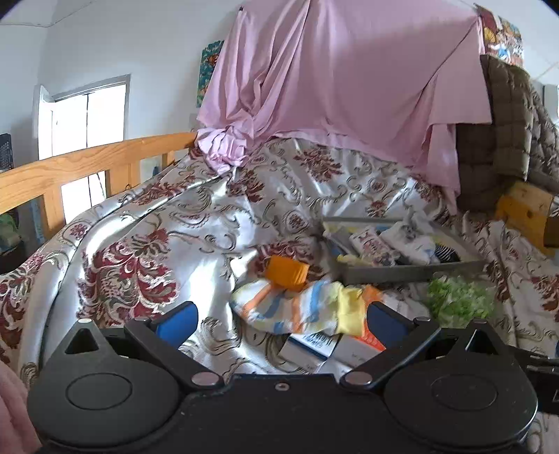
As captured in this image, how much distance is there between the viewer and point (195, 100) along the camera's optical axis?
117.2 cm

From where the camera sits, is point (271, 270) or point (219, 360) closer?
point (219, 360)

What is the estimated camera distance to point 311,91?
1.006 m

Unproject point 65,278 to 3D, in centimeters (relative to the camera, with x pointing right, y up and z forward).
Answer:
(-25.6, -4.4, 22.8)

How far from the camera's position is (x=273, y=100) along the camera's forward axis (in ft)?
3.335

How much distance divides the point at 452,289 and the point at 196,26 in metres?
1.575

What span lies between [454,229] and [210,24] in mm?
1474

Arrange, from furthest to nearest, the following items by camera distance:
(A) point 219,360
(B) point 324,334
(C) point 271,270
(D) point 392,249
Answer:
(D) point 392,249 > (C) point 271,270 > (B) point 324,334 > (A) point 219,360

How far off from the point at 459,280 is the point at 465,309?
8.6 cm

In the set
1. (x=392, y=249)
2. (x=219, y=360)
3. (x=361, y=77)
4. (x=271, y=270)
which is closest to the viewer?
(x=219, y=360)

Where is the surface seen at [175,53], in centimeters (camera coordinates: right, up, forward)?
(-58.3, 102.8, 106.5)

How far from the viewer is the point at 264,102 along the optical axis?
102.1 centimetres

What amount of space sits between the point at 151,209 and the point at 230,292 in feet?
0.759

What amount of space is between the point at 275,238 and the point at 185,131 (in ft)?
3.410

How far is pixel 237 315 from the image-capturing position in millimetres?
316

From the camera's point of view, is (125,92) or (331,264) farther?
(125,92)

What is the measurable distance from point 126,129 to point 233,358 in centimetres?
155.8

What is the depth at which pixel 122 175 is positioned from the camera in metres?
0.517

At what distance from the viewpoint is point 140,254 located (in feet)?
0.997

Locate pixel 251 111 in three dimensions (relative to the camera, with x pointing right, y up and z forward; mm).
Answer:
(-135, 567, 1038)

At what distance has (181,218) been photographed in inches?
15.87

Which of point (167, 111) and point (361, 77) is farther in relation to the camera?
point (167, 111)

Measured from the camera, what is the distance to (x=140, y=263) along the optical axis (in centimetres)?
29.5
